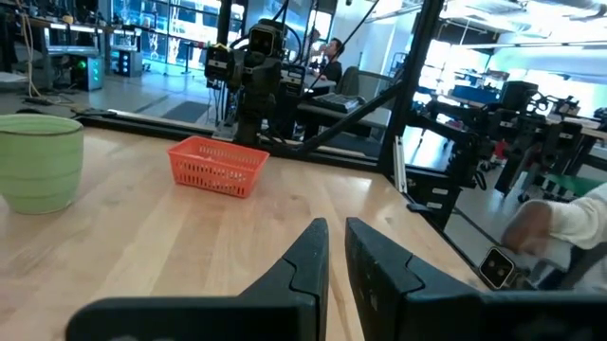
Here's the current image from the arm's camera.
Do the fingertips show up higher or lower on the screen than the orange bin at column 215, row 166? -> The fingertips are lower in the frame.
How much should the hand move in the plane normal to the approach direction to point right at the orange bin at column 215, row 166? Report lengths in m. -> You'd move 0.153 m left and 0.098 m down.
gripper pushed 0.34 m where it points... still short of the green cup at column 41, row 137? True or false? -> False
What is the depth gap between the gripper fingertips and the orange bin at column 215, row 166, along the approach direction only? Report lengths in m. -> 0.361 m in the pointing direction.
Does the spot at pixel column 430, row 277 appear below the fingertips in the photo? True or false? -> True.
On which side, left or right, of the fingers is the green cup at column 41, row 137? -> Left, I think.
